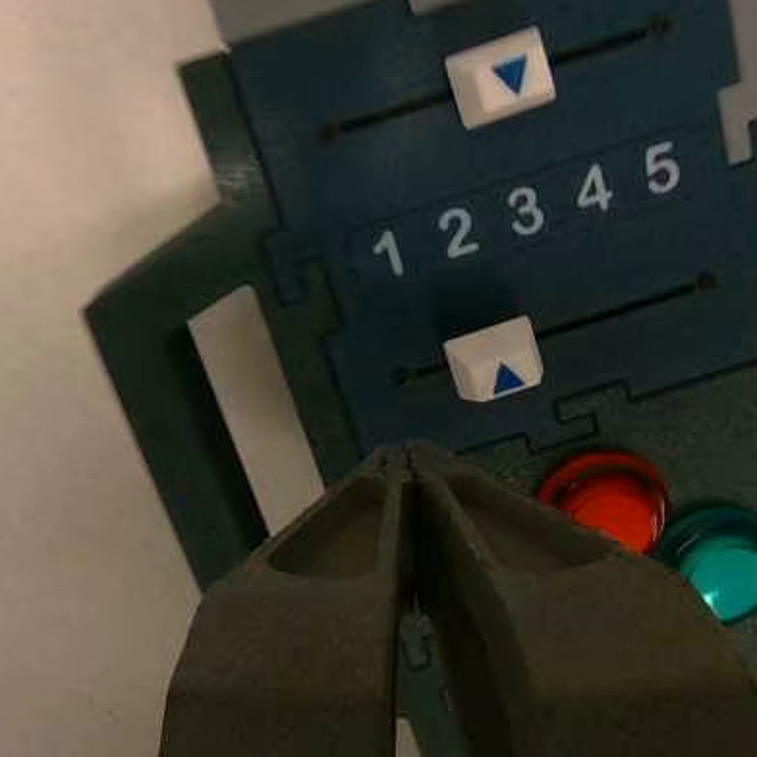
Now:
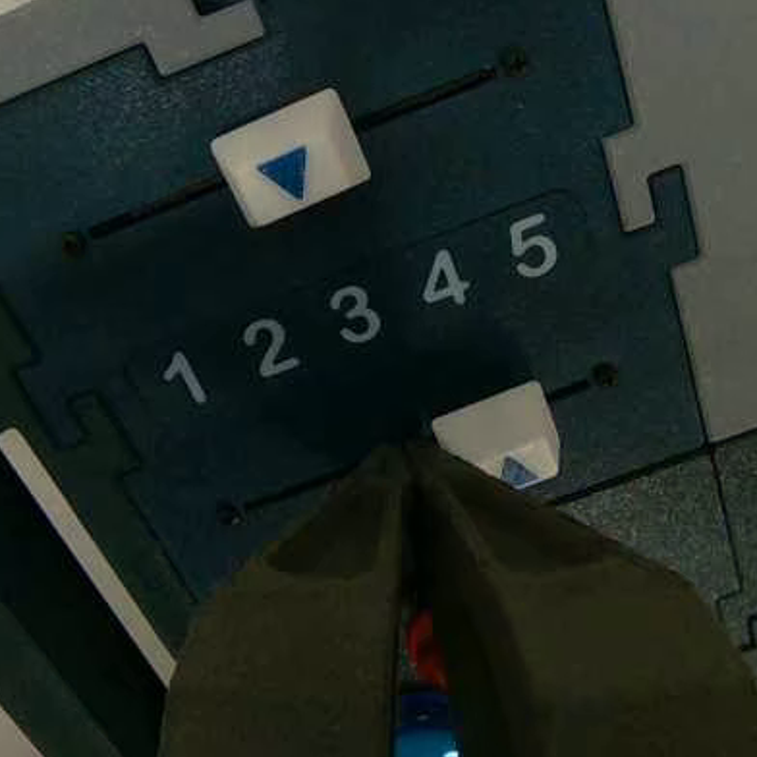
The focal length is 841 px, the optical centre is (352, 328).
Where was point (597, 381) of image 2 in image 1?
[700, 286]
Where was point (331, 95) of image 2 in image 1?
[534, 31]
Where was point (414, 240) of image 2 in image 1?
[576, 154]
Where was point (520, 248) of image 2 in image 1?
[652, 168]
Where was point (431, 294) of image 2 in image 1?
[583, 199]
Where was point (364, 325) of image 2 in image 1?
[530, 220]
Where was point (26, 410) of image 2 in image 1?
[263, 270]
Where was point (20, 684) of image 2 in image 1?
[203, 526]
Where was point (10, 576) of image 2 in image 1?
[208, 430]
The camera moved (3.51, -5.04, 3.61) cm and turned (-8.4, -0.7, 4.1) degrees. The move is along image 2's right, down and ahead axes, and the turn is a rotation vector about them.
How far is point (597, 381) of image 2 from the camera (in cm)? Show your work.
Match in image 1: (700, 286)
Lens distortion: small
With the camera's turn undone = (700, 286) rotated by (8.4, 0.7, -4.1) degrees = (711, 134)
Parallax in y = 134 − 381 = -247 px
Pixels from centre = 134 − 328 = -194 px
Depth = (focal length × move down − pixels from centre × move ahead) ÷ parallax = (841 × (-5.04) − (-194) × 3.61) ÷ (-247) = (-4238.64 − (-700.34)) ÷ (-247) = -3538.3 ÷ (-247) = 14.3 cm
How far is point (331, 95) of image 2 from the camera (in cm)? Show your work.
Match in image 1: (534, 31)
Lens distortion: small
With the camera's turn undone = (534, 31) rotated by (8.4, 0.7, -4.1) degrees = (530, -131)
Parallax in y = -131 − 95 = -226 px
Pixels from centre = -131 − 328 = -459 px
Depth = (focal length × move down − pixels from centre × move ahead) ÷ parallax = (841 × (-5.04) − (-459) × 3.61) ÷ (-226) = (-4238.64 − (-1656.99)) ÷ (-226) = -2581.65 ÷ (-226) = 11.4 cm
